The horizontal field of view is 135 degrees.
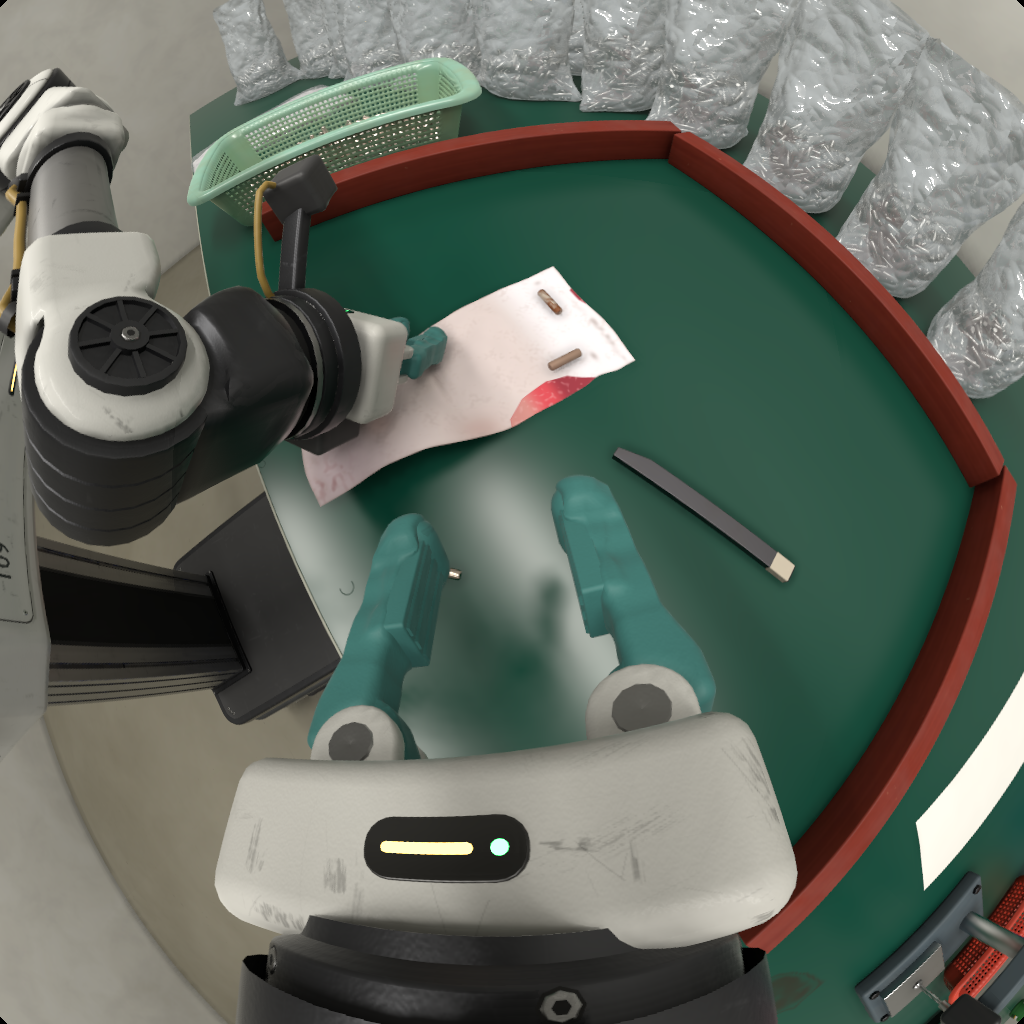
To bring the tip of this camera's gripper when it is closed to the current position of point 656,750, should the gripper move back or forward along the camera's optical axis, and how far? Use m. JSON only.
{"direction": "back", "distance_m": 0.082}

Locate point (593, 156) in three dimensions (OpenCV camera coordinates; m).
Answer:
(0.080, -0.350, 0.321)

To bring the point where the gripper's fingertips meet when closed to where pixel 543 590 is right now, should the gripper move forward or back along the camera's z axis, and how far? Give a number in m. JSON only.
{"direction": "forward", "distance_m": 0.111}

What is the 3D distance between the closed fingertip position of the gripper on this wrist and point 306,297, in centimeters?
12.6

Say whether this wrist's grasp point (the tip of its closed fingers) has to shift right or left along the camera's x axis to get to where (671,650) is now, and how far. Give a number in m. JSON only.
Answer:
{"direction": "right", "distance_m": 0.032}

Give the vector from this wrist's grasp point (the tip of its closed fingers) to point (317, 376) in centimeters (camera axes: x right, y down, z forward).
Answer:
(-7.3, -5.9, 3.1)

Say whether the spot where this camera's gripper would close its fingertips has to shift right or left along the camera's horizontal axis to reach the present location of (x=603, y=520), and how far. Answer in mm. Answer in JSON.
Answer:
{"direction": "right", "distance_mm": 26}

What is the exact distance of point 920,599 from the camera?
0.213m

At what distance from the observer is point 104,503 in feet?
0.269

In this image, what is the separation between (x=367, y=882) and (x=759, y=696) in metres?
0.249

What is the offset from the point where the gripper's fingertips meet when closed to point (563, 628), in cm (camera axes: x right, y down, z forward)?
(3.2, 5.8, 10.5)

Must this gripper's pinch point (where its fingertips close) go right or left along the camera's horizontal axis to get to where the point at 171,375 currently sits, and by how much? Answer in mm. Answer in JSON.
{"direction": "left", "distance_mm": 85}

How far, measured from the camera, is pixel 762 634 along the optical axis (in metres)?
0.219

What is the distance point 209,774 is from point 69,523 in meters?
1.341

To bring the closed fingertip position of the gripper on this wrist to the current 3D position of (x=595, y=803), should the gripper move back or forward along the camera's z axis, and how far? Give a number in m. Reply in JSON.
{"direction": "back", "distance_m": 0.085}

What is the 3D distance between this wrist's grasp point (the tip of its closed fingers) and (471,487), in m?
0.130

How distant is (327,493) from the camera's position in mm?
221

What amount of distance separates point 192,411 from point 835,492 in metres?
0.339

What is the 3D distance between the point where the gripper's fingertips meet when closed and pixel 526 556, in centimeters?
11.8

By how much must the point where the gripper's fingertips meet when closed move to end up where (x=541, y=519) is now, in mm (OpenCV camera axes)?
(21, -1, 121)
